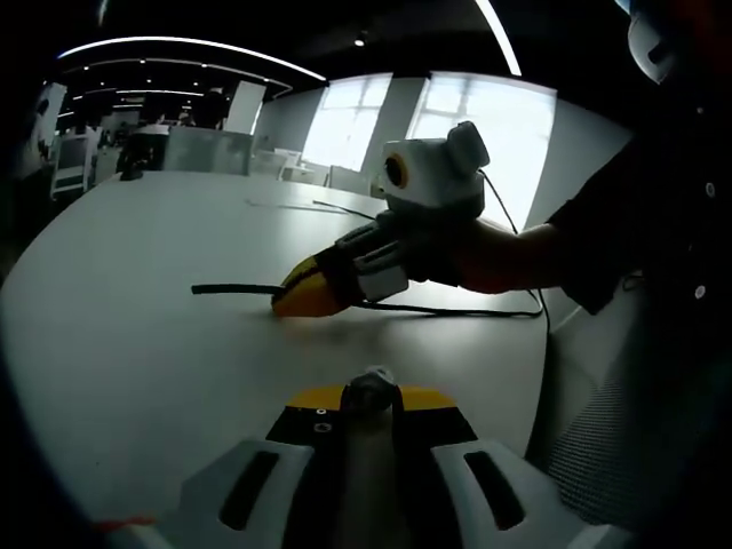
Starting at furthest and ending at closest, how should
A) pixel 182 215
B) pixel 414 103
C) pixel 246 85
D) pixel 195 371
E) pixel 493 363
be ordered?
pixel 246 85, pixel 414 103, pixel 182 215, pixel 493 363, pixel 195 371

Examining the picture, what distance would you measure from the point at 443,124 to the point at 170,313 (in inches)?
129.52

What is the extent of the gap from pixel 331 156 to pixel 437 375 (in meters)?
4.49

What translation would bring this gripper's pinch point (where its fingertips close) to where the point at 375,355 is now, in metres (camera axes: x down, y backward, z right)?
(-0.001, -0.057, 0.001)

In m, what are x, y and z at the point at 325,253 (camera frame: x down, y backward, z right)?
(-0.019, -0.195, -0.037)

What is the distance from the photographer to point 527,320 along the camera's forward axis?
0.34 metres

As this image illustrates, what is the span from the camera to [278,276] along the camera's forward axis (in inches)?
9.13

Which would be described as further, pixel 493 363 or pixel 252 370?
pixel 493 363

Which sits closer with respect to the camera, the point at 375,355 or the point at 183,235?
the point at 375,355

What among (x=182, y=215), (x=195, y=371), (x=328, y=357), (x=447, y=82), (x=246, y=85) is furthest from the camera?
(x=246, y=85)

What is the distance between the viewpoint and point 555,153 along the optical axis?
1.66m

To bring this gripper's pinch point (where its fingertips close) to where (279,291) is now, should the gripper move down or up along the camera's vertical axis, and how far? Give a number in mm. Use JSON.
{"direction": "up", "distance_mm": 48}

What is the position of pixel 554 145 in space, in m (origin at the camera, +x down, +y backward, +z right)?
(-1.324, -1.649, 1.861)

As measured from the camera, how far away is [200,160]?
0.78m

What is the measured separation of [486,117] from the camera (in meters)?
2.13

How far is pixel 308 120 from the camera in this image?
4.31 metres

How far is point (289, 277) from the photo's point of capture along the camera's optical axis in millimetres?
184

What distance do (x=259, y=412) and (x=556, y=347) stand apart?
14.87 inches

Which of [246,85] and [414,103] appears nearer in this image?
[414,103]

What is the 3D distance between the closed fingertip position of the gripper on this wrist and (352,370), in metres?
0.04

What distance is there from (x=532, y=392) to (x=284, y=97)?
721.6 cm

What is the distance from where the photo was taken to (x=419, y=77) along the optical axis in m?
2.58

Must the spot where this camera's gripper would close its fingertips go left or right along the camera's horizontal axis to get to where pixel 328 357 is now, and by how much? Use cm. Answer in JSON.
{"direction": "left", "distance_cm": 3.1}

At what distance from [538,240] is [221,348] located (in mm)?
258

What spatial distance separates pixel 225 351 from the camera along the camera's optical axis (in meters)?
0.12

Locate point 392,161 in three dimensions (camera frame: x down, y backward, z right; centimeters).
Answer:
(-8.6, -16.8, 1.7)

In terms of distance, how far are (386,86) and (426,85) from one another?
0.79 meters
